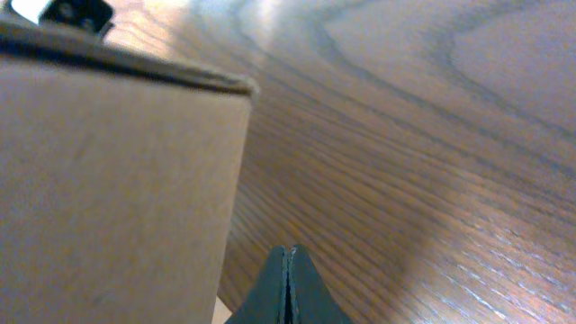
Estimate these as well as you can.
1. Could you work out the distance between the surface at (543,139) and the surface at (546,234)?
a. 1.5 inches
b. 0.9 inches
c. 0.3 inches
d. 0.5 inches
a
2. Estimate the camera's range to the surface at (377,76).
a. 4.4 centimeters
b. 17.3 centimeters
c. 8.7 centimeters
b
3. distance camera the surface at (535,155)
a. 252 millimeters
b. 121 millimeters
b
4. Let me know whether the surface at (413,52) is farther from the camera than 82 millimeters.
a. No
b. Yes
b
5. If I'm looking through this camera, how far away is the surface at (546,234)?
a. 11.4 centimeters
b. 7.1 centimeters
a
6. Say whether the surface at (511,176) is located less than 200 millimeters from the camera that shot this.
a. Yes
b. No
a
